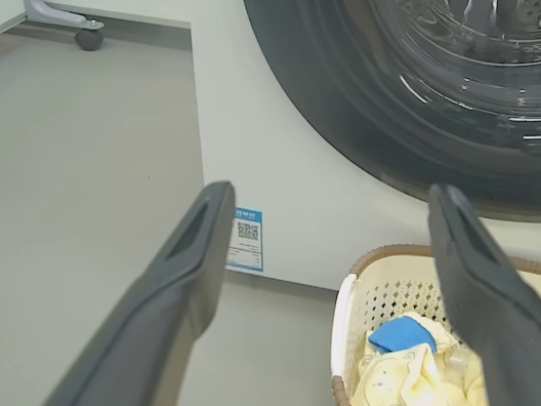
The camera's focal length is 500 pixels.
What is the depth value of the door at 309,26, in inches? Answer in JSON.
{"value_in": 15.4}
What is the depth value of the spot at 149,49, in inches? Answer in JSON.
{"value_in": 45.5}
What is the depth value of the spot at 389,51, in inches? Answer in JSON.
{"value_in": 16.4}
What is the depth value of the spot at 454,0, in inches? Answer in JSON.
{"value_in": 16.3}
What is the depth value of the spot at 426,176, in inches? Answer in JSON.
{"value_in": 17.5}
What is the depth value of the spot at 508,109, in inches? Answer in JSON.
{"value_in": 16.7}
